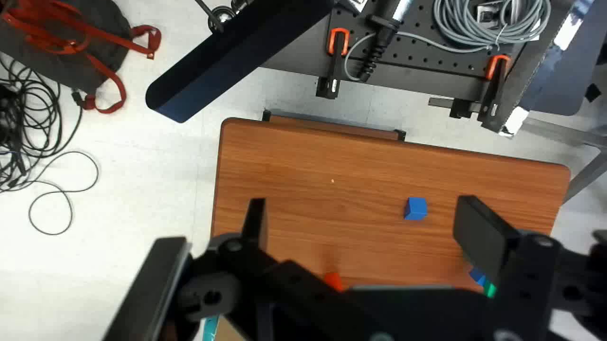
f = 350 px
In this photo, of pixel (189, 210) and the counter @ (294, 156), the more distant one is pixel (189, 210).
By my estimate, pixel (459, 313) is 87 mm from the camera.
The direct distance between pixel (43, 78) and the counter @ (294, 156) works out to 1188 mm.
Pixel (455, 50) has a depth from the camera of 550 mm.
Relative to the camera, pixel (367, 89) sits at a depth of 1287 mm.
The 3D distance between pixel (455, 50) and pixel (444, 281) comes to 407 mm.
